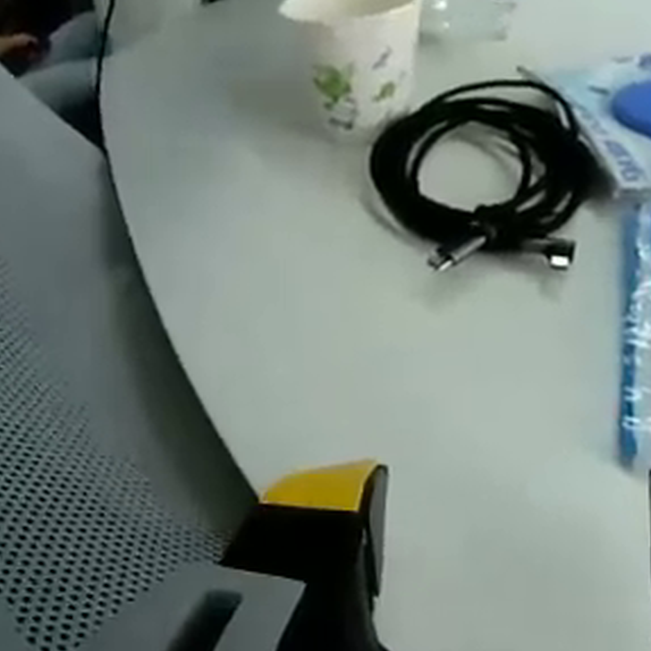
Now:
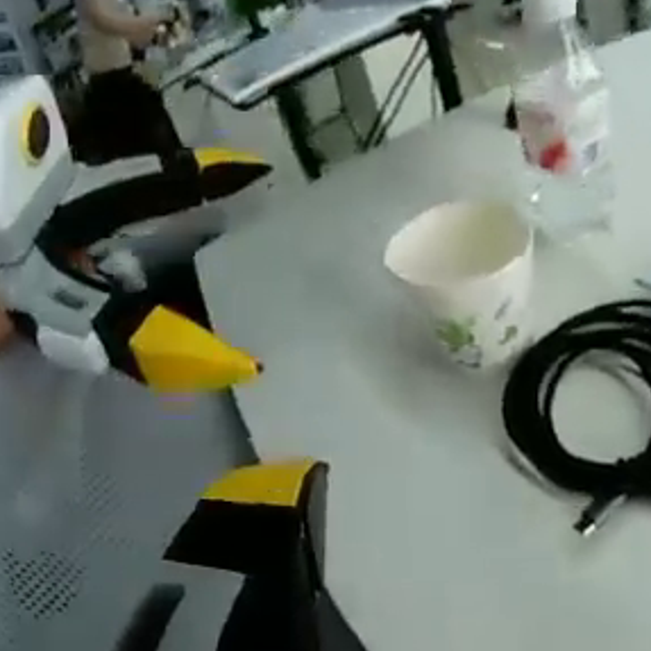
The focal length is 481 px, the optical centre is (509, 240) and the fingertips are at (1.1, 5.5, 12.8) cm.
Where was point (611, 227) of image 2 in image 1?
[506, 37]
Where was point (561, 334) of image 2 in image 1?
[439, 103]
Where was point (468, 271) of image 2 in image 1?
[354, 12]
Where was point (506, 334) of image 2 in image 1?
[383, 90]
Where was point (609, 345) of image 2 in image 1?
[486, 121]
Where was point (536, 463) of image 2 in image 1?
[396, 211]
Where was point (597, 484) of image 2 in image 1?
[456, 234]
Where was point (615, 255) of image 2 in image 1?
[505, 58]
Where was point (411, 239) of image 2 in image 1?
out of view
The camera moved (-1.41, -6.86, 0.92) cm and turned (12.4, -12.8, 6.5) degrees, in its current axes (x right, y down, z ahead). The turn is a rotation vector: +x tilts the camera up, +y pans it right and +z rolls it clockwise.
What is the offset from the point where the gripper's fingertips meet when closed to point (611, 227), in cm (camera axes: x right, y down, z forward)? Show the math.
In image 1: (506, 37)
Lens distortion: too large to triangulate
Estimated depth ≈ 35.5 cm
Right of the camera = (x − centre x) × depth ÷ focal length = (611 − 509) × 35.5 ÷ 481 = 7.5 cm
Down from the camera = (y − centre y) × depth ÷ focal length = (227 − 240) × 35.5 ÷ 481 = -1.0 cm
From the fingertips = (right, down, depth) − fingertips = (7.5, -1.0, 35.5) − (1.1, 5.5, 12.8) = (6.4, -6.5, 22.7) cm
Between the fingers? no
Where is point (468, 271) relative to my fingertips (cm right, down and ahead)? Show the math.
In image 1: (354, 12)
Lens distortion: too large to triangulate
Estimated depth ≈ 26.8 cm
Right of the camera = (x − centre x) × depth ÷ focal length = (468 − 509) × 26.8 ÷ 481 = -2.3 cm
Down from the camera = (y − centre y) × depth ÷ focal length = (271 − 240) × 26.8 ÷ 481 = 1.7 cm
From the fingertips = (right, down, depth) − fingertips = (-2.3, 1.7, 26.8) − (1.1, 5.5, 12.8) = (-3.4, -3.8, 14.0) cm
Between the fingers? no
